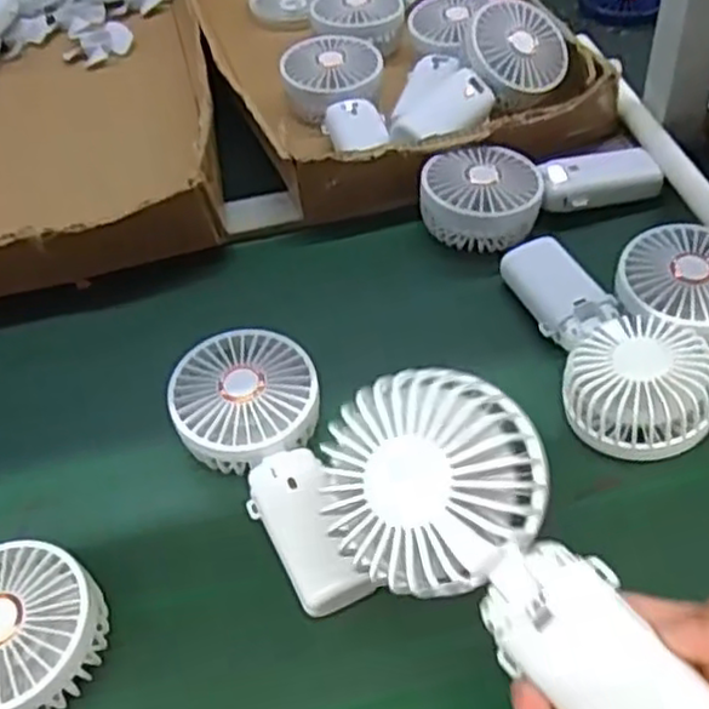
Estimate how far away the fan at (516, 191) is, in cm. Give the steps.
Edge pixels: (419, 195), (658, 195)
Actual size ≈ 17.9 cm
Size in the image = 658 − 419 = 239 px
Focal length ≈ 820 px
Depth = focal length × actual size / size in the image = 820 × 17.9 / 239 = 61.4 cm
